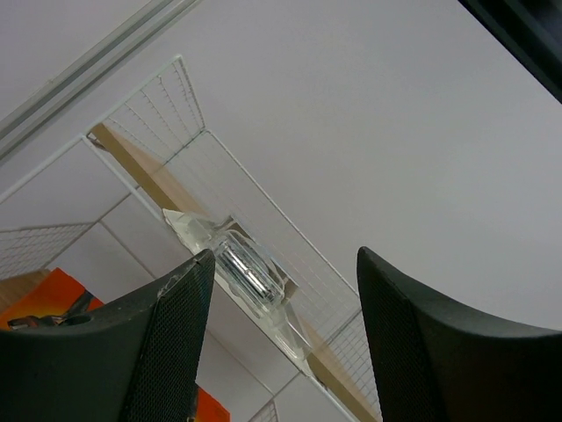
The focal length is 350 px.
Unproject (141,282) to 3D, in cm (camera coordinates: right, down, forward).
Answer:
(-16.7, 8.1, 39.6)

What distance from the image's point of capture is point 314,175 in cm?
46.7

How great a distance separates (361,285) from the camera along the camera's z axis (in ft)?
0.453

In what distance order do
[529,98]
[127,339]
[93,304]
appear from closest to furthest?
[127,339] < [93,304] < [529,98]

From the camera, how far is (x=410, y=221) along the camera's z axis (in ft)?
1.573

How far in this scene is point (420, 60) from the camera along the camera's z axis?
0.510m

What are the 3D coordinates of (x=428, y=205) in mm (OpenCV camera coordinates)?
(201, -10, 485)

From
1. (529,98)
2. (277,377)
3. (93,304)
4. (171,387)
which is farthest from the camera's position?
(529,98)

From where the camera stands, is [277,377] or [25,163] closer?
[277,377]

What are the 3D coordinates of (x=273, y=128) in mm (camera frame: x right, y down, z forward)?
(-17, -114, 471)

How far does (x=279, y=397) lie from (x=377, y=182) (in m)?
0.305

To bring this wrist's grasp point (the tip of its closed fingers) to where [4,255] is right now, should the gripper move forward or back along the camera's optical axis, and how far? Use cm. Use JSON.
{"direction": "forward", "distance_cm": 12.5}

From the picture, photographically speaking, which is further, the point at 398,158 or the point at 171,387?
the point at 398,158

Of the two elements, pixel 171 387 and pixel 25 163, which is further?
pixel 25 163

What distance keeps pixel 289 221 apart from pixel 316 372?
0.223 m

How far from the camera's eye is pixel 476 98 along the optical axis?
51.2 cm

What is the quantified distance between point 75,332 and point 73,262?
1.250 ft

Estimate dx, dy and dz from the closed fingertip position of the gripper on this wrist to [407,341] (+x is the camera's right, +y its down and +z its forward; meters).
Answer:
(0.032, 0.014, -0.063)

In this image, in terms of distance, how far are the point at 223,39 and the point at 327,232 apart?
0.318 meters

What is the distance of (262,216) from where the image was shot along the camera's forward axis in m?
0.433

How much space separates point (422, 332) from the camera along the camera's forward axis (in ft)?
0.249

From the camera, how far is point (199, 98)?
476mm

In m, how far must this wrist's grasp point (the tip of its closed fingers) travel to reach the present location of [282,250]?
0.284

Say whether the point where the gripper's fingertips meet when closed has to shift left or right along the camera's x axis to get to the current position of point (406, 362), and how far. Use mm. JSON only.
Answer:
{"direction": "right", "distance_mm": 32}

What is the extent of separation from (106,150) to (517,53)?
2.115ft

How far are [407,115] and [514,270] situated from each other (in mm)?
273

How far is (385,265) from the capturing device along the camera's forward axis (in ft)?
0.396
